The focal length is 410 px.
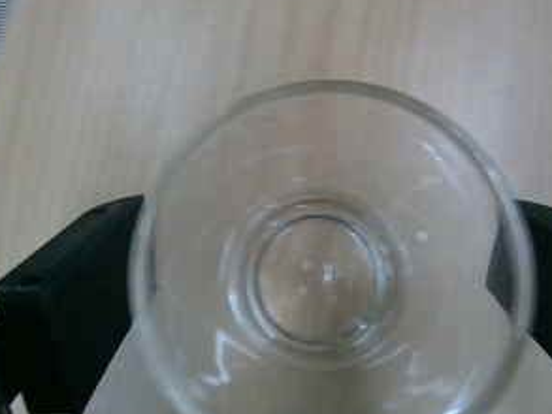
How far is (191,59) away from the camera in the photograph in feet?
0.59

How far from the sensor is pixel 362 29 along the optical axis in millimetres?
175

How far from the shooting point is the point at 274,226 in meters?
0.15

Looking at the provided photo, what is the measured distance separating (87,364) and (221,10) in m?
0.16

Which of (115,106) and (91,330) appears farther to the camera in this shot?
(115,106)

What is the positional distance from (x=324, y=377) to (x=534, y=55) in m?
0.15

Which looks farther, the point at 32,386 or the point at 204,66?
the point at 204,66

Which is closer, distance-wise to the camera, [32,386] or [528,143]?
[32,386]

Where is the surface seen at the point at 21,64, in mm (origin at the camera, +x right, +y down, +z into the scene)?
(-115, -64, 186)

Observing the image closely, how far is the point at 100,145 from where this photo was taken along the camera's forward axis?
17.6cm

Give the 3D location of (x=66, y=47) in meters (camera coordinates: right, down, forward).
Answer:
(-0.095, -0.072, 0.186)

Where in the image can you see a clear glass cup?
(332, 262)

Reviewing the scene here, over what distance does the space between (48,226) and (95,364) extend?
0.12 m

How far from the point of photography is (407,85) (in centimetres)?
16.9

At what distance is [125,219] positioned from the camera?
0.09 m

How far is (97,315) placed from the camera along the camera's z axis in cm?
7.6

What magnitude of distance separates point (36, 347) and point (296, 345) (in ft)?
0.29

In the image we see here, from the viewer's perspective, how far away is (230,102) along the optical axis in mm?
174
